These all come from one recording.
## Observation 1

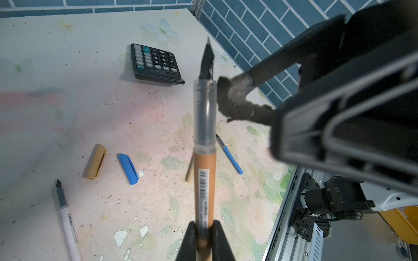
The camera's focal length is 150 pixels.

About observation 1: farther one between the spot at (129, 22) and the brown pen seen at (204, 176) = the spot at (129, 22)
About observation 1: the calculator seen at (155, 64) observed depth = 15.0 inches
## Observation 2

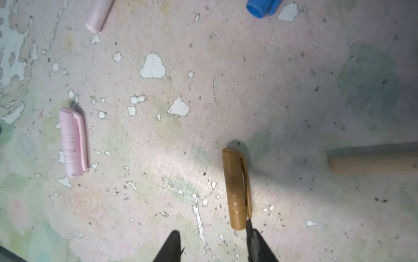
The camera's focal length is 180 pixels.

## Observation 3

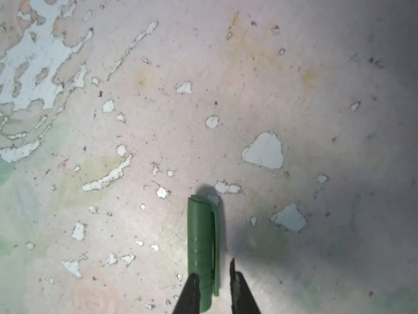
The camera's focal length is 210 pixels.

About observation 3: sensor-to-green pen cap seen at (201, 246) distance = 4.5 inches
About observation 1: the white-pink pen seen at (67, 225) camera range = 8.5 inches
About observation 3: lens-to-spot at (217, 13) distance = 4.4 inches
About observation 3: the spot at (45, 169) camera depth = 5.5 inches
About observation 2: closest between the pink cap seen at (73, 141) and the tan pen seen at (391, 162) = the tan pen
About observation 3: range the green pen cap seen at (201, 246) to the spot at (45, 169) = 4.5 inches
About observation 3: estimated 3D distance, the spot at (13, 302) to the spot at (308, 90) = 9.3 inches
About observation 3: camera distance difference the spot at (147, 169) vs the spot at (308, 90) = 0.8 inches
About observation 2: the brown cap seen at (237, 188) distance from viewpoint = 5.1 inches
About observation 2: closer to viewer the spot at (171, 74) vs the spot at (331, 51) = the spot at (331, 51)
